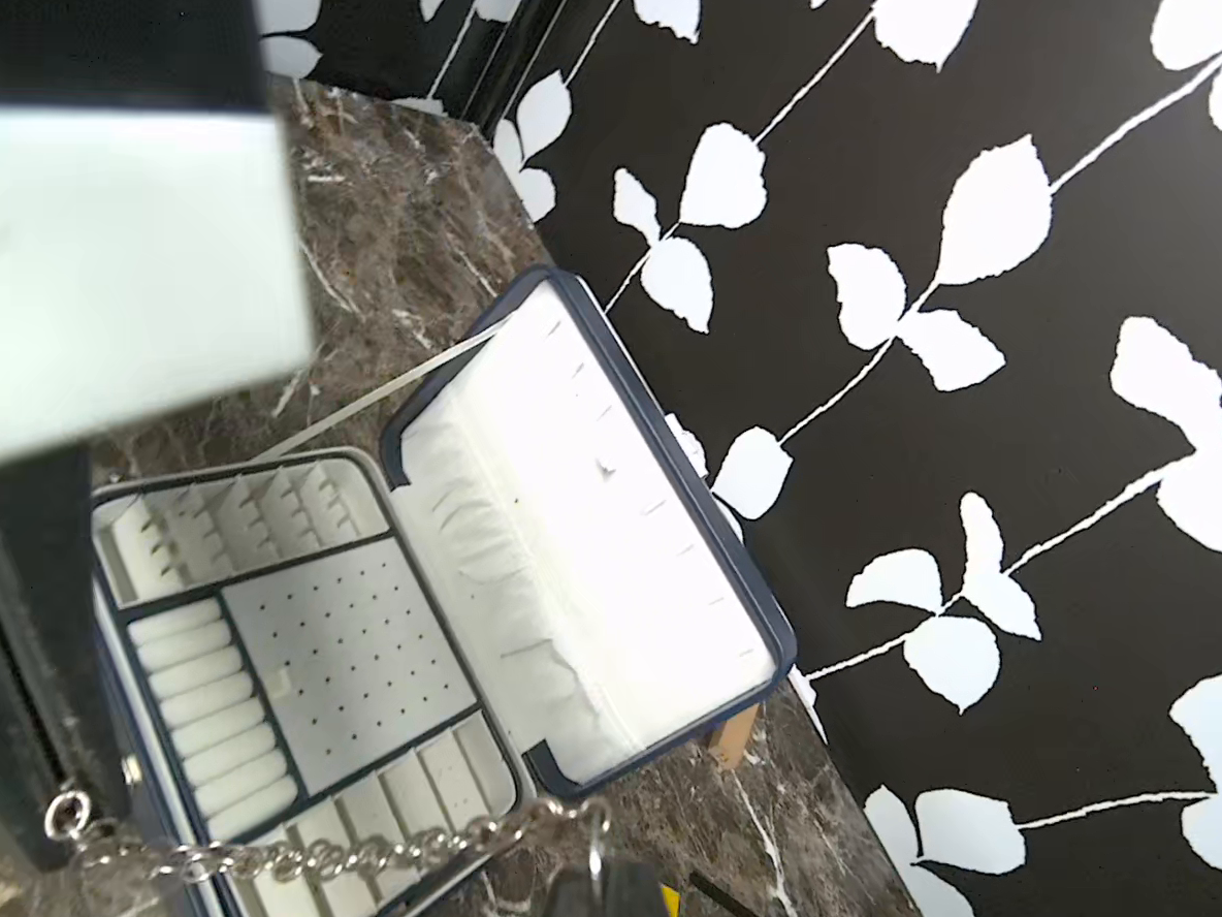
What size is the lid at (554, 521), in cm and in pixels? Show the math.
True size ≈ 23.8 cm
Edges: (459, 359), (682, 740)
Size in pixels = √((682 - 459)² + (740 - 359)²) = 441 px
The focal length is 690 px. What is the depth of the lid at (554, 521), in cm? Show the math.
Distance = focal length · true size / size in pixels = 690 · 23.8 / 441 = 37.2 cm
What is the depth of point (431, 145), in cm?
77.4
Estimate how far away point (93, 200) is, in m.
0.04
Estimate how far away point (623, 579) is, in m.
0.36
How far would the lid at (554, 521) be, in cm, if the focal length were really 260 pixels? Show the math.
Distance = focal length · true size / size in pixels = 260 · 23.8 / 441 = 14.0 cm
